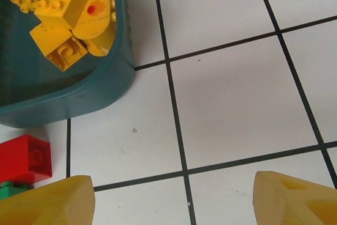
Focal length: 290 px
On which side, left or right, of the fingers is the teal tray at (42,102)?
My answer: left.

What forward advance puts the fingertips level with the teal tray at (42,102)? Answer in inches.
Looks like 4.0 inches.

